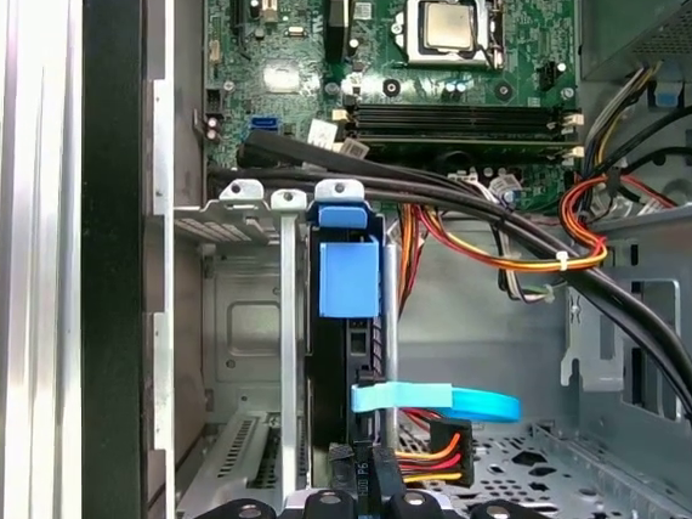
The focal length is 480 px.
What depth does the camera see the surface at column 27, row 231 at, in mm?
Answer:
roughly 312 millimeters
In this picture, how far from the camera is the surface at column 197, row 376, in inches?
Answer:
roughly 11 inches
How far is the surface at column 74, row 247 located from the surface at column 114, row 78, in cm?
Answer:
roughly 20 centimeters
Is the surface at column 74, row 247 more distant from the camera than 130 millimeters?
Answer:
yes
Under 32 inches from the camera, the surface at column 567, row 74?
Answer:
yes
